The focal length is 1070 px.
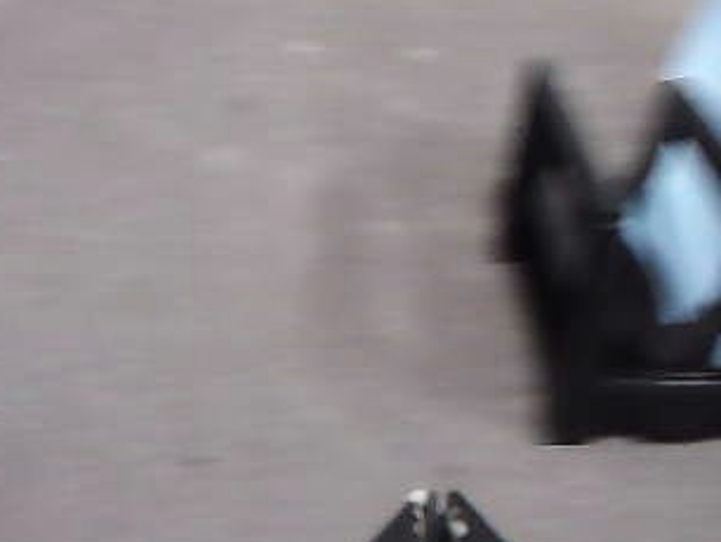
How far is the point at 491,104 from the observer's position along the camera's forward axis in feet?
1.740

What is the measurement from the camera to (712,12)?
40.9cm

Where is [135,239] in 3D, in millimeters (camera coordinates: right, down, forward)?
(-81, -11, 396)

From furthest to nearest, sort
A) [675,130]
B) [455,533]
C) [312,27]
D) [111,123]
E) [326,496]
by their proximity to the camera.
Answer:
1. [312,27]
2. [111,123]
3. [675,130]
4. [326,496]
5. [455,533]

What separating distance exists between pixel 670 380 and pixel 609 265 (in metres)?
0.051

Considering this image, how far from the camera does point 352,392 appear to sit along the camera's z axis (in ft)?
1.086

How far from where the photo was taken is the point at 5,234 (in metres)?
0.392

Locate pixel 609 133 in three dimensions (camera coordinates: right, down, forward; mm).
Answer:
(121, -67, 516)

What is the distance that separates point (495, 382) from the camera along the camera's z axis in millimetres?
342

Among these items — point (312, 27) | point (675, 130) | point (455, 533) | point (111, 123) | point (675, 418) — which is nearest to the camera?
point (455, 533)

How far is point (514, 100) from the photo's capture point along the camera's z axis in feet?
1.768

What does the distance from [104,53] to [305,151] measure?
13.7 cm

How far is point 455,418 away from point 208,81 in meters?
0.262

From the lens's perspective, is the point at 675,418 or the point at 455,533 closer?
the point at 455,533

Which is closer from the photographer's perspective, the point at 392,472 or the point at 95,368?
the point at 392,472

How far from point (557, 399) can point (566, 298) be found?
0.105ft

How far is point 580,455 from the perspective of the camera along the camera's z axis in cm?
31.5

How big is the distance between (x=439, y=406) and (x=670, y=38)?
39.2 cm

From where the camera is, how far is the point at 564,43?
61.7 cm

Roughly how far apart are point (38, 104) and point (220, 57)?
0.333 feet

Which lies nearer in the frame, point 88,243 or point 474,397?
point 474,397

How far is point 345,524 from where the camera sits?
285mm

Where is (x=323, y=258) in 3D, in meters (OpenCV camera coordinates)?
(-0.013, -0.005, 0.395)
